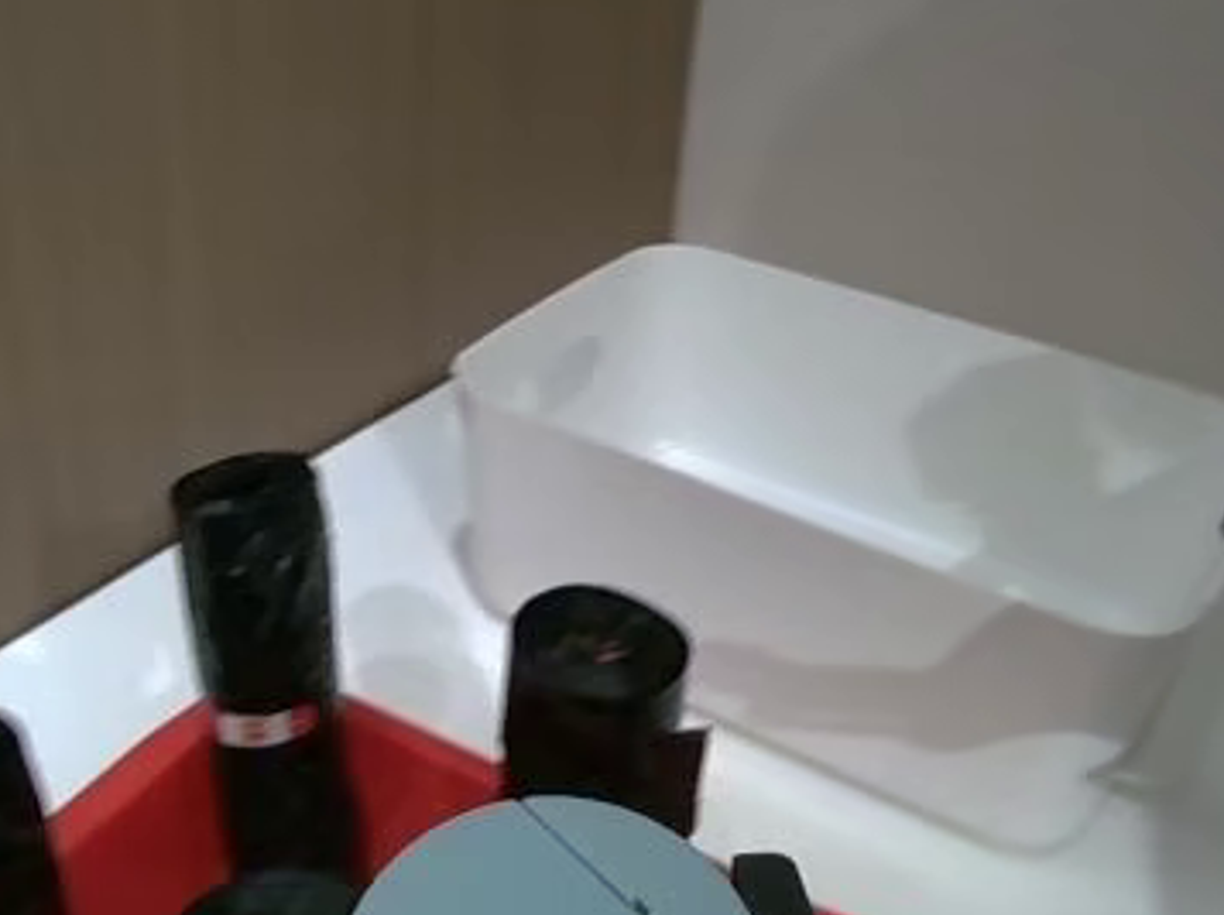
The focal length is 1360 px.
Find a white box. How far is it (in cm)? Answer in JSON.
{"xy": [821, 474], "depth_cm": 65.9}
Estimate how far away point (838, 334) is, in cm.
61.9
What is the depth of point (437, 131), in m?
0.683
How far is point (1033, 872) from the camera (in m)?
0.477
